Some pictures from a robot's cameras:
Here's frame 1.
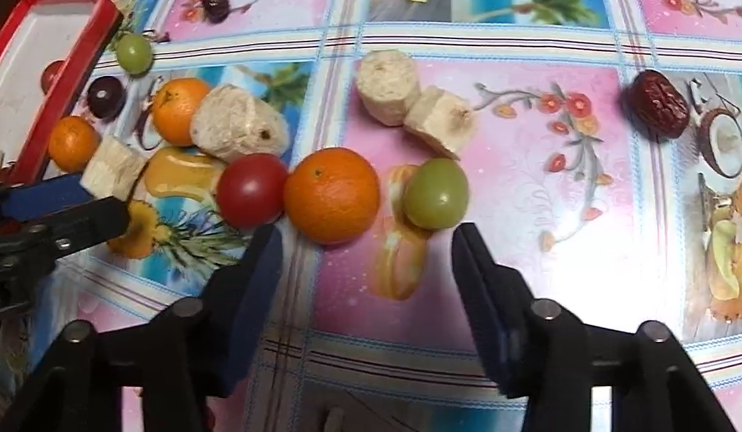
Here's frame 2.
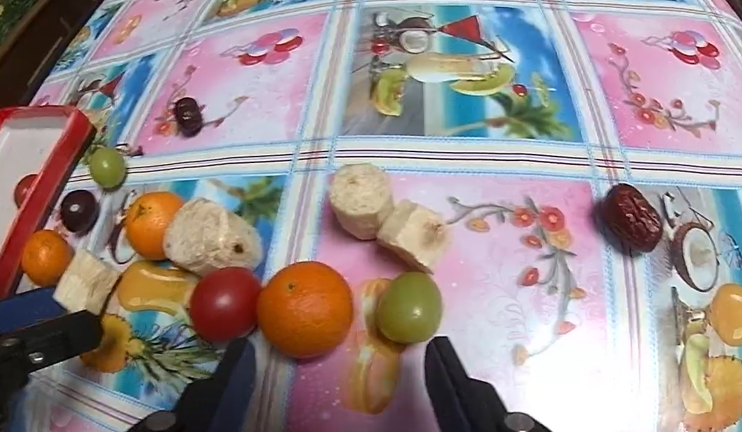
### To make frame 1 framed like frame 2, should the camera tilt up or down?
up

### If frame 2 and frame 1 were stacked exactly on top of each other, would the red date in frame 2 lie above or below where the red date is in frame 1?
below

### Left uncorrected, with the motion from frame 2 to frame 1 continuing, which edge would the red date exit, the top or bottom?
top

